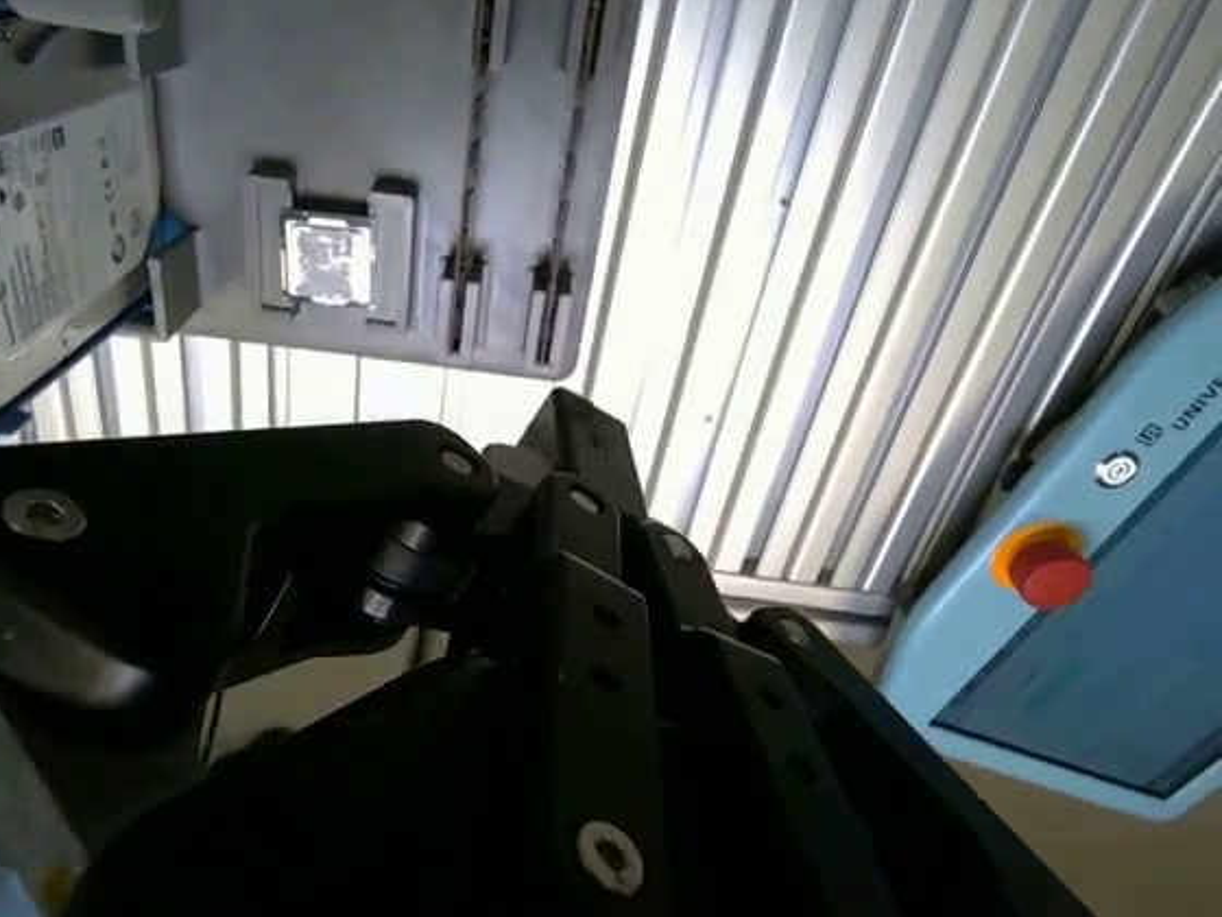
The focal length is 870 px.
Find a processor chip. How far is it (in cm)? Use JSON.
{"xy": [328, 252], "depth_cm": 33.2}
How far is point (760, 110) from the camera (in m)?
0.318
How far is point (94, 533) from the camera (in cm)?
7.6
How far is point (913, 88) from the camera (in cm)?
31.2
